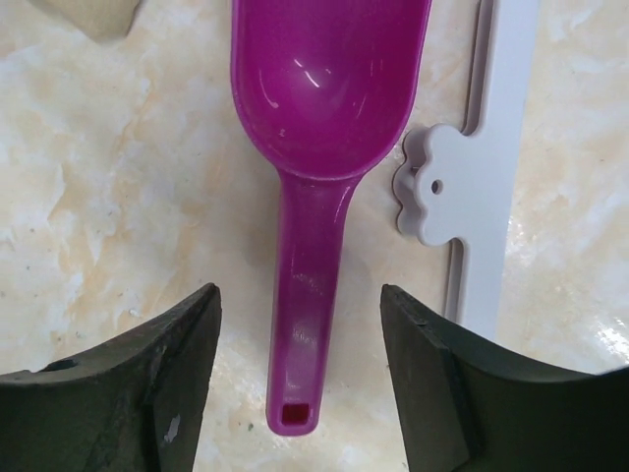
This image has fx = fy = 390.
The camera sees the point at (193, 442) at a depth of 4.4 in.
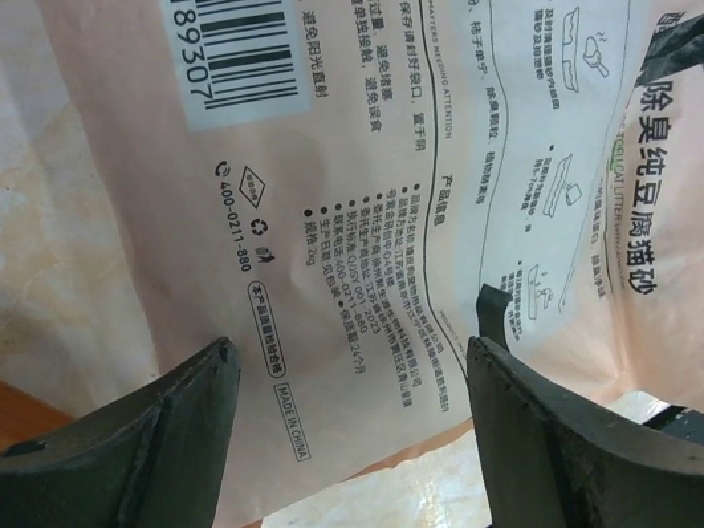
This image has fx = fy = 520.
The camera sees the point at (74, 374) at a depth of 7.2 in.
